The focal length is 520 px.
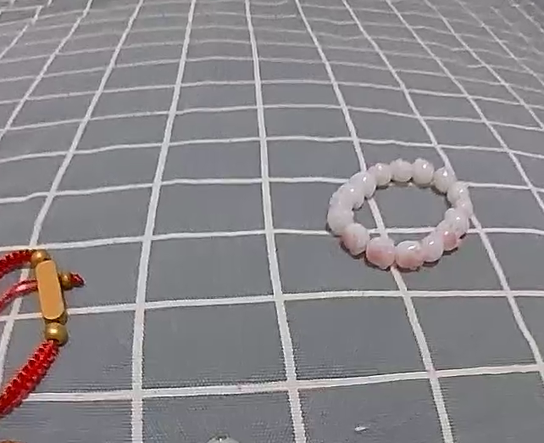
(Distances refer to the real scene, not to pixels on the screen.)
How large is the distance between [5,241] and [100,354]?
8.0 centimetres

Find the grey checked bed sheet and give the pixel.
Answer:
(224, 134)

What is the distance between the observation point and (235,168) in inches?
9.89

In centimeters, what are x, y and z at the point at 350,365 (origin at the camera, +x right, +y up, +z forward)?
(2.7, -4.8, 17.0)

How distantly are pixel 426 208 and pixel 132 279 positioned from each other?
0.137 metres

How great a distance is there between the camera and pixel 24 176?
0.241 m

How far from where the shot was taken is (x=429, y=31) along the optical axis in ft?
1.505

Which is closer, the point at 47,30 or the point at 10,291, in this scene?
the point at 10,291

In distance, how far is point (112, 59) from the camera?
13.92 inches

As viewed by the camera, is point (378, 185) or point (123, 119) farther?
point (123, 119)

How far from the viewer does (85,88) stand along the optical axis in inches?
12.49

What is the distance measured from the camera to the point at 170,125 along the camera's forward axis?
281 mm

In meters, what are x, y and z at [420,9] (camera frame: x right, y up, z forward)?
(0.158, 0.231, 0.509)

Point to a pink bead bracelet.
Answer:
[398, 215]

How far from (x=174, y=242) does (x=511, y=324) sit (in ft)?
0.459

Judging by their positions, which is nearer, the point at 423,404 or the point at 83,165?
the point at 423,404

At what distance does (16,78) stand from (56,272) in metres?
0.221

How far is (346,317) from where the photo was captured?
7.31 inches

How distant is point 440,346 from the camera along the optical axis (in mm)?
180
